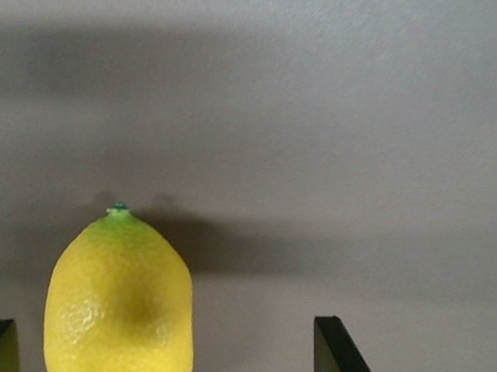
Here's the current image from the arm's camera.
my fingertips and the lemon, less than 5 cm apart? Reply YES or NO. YES
